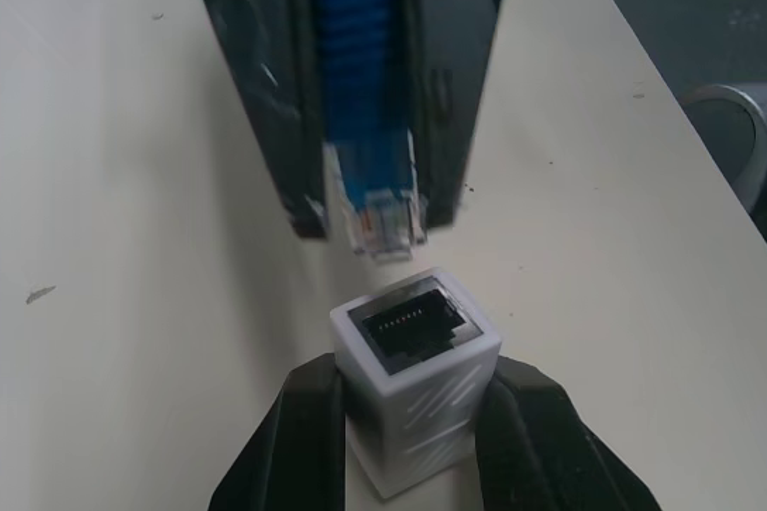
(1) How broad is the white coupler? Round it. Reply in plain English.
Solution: The real-world width of the white coupler is close to 2 centimetres.
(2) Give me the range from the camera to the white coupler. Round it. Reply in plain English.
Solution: The distance from the camera to the white coupler is 8 centimetres.
